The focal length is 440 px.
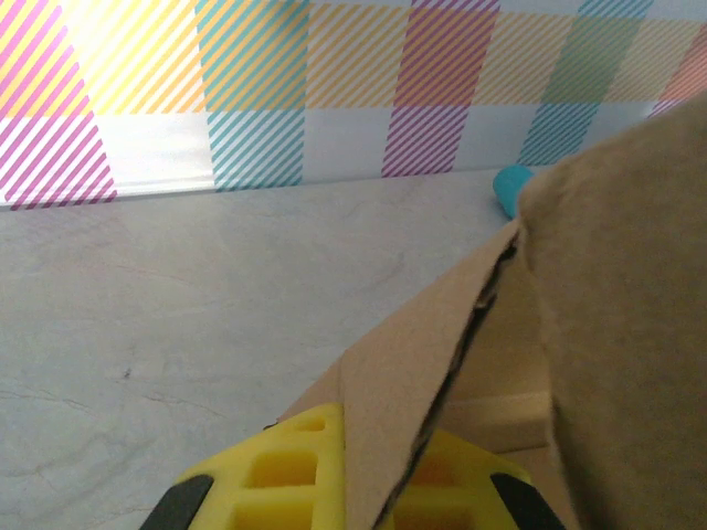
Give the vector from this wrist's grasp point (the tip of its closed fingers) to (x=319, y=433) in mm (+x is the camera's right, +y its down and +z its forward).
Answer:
(-6, -6, -17)

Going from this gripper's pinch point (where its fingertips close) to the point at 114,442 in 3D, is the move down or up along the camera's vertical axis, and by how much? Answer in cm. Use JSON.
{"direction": "down", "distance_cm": 6.5}

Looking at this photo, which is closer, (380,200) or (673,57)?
(380,200)

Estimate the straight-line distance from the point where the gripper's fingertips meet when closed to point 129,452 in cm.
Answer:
20.5

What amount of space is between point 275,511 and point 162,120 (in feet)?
1.24

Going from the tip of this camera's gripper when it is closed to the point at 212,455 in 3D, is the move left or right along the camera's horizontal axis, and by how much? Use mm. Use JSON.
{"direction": "left", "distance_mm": 78}

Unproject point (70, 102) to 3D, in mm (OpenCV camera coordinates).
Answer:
(-217, -129, 336)

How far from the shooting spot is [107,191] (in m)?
0.39

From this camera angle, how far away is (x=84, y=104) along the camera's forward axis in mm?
341

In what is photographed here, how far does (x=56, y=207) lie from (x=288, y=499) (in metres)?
0.43

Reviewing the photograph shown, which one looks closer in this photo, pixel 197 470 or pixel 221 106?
pixel 197 470

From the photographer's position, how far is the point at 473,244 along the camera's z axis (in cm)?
40.8

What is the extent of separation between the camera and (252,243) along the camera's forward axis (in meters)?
0.38

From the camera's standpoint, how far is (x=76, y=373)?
0.27m

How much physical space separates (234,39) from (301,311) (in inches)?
8.72

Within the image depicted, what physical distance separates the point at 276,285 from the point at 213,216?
10.2 centimetres

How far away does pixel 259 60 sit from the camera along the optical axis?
35.7 cm

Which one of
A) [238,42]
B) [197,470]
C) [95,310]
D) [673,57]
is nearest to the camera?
[197,470]

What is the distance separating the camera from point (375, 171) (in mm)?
470

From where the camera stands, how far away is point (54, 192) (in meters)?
0.38

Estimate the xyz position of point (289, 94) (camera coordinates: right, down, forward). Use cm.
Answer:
(-5.1, -15.3, 38.4)

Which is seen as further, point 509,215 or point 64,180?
point 509,215

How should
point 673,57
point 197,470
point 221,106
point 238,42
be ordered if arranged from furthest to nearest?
point 673,57 → point 221,106 → point 238,42 → point 197,470

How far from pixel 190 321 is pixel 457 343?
0.28 metres

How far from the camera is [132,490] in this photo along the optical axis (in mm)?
228

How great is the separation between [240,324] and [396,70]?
26.7 centimetres

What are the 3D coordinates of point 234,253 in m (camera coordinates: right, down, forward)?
(-0.094, -0.011, 0.364)
